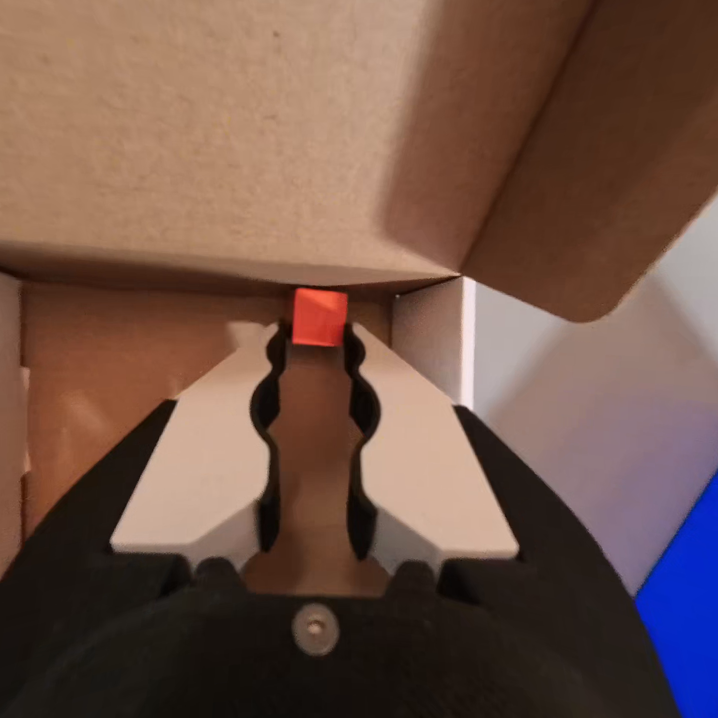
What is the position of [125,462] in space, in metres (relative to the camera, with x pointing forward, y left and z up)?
(0.073, 0.047, -0.021)

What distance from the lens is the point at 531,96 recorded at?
9.2 cm

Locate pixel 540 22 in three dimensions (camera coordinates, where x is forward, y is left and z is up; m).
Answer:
(0.082, -0.035, 0.067)

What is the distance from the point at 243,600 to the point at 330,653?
13mm

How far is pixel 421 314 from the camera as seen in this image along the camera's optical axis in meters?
0.15

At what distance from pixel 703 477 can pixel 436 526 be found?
266 millimetres

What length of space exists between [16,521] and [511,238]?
0.18 metres

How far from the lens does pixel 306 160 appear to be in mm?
91

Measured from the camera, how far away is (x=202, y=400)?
90 mm

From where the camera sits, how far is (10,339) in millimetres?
119

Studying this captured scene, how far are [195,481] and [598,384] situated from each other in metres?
0.22

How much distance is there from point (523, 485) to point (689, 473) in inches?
9.33

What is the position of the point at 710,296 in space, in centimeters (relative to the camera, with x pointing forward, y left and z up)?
(25.3, -20.1, 3.6)

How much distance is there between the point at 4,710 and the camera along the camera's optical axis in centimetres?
4.1

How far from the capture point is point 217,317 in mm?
151

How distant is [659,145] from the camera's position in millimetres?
73

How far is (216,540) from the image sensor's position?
63 mm

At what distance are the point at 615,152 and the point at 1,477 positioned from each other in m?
0.18
